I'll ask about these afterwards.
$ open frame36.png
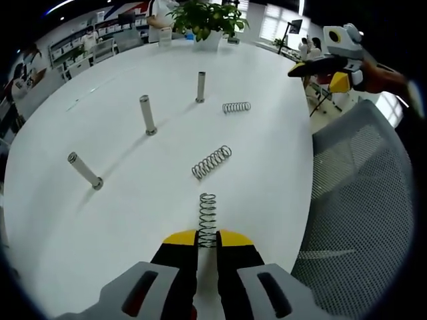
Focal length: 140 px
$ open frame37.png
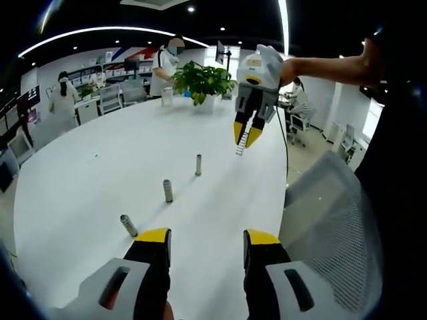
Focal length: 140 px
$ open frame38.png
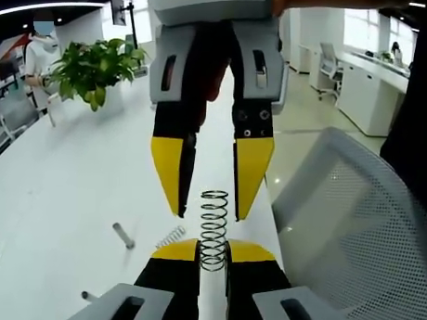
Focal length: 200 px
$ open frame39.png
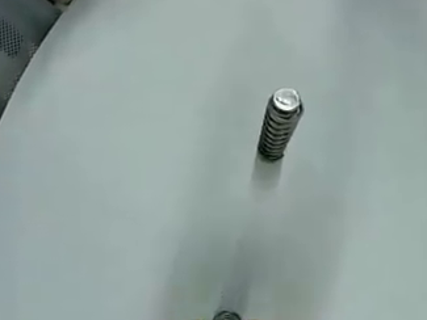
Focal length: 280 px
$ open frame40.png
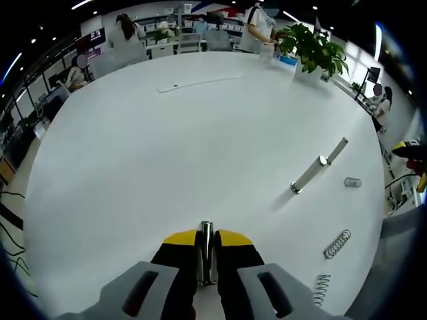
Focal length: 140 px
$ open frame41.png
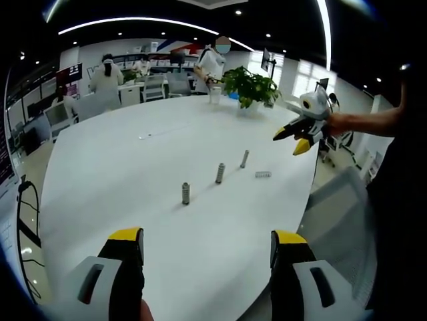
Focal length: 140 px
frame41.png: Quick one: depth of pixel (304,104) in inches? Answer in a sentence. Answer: It's 10.9 in away.
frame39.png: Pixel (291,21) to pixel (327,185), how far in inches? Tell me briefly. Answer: approx 5.4 in
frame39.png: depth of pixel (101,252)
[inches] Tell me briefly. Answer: Depth: 6.0 in.
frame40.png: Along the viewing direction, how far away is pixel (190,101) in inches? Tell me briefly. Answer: Depth: 10.3 in.
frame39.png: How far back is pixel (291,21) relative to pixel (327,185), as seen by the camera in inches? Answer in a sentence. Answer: Pixel (291,21) is farther by 1.9 in.
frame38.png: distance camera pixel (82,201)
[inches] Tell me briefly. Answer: 13.6 in from the camera.
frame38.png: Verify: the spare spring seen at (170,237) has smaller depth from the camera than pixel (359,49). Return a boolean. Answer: true
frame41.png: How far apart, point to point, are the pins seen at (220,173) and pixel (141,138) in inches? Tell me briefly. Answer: approx 13.8 in
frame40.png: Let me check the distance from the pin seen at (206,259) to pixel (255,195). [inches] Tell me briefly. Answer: roughly 3.3 in
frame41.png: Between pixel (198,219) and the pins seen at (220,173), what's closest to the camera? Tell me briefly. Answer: Closer: pixel (198,219)
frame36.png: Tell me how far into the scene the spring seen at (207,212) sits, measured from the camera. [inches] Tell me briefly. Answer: 5.3 in or so.
